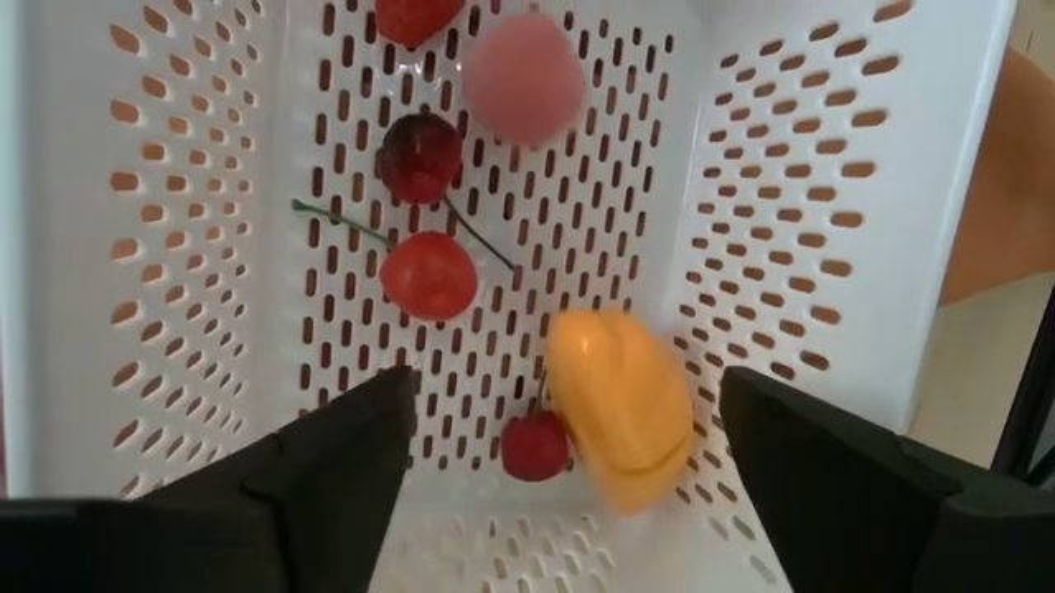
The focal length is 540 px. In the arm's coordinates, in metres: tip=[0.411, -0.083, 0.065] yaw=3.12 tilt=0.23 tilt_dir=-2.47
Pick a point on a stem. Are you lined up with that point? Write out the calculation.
Stem: pixel (485, 242)
Spot straight below the gripper: (526, 319)
Gap right in the image: about -0.014 m
Gap up in the image: about 0.025 m
Image right, in the arm's axes = (cos(yaw), sin(yaw)) = (cos(3.12), sin(3.12)) = (-1.000, 0.022)
Image up, in the arm's axes = (-sin(yaw), cos(yaw)) = (-0.022, -1.000)
Move = gap right * image right + gap up * image up = -0.014 * (-1.000, 0.022) + 0.025 * (-0.022, -1.000) = (0.013, -0.025) m
New position = tip + move = (0.411, -0.083) + (0.013, -0.025) = (0.424, -0.108) m
Length of the move = sqrt(0.013^2 + (-0.025)^2) = 0.028 m
Lined up (within 0.02 m)? 0.028 >= 0.02, so no
